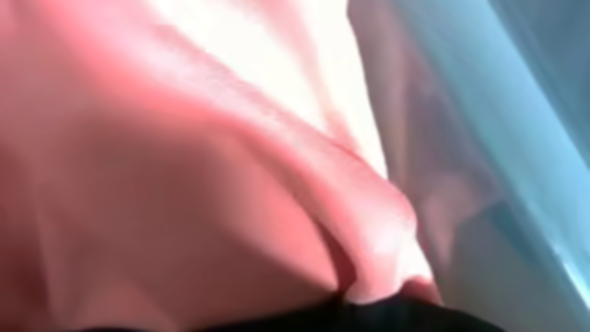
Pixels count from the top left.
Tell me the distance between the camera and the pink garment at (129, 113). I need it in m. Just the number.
0.107
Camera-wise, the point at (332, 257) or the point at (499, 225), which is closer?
point at (332, 257)
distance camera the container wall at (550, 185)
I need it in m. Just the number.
0.192
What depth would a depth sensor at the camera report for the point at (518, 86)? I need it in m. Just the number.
0.196
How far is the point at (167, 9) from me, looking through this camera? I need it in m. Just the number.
0.109
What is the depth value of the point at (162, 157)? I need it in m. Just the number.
0.106
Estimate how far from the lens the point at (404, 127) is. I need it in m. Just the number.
0.180
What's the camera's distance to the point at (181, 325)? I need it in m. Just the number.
0.108
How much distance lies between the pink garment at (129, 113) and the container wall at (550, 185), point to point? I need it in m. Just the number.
0.147
